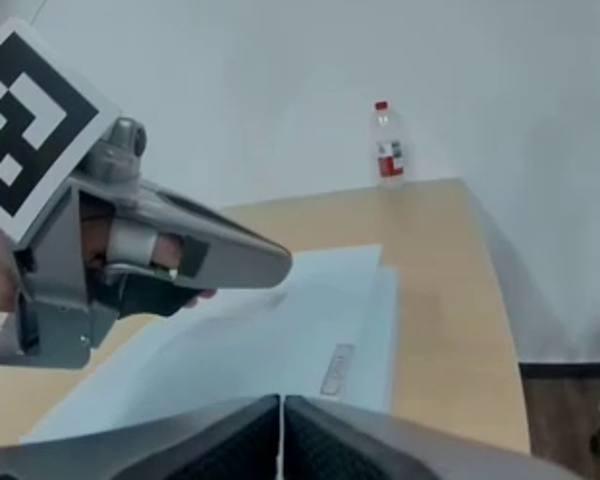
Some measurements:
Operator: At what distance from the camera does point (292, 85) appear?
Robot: about 79.9 centimetres
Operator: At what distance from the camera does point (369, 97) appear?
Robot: about 73.9 centimetres
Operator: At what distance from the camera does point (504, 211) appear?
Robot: about 72.1 centimetres
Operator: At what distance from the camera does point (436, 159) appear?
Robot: about 74.0 centimetres
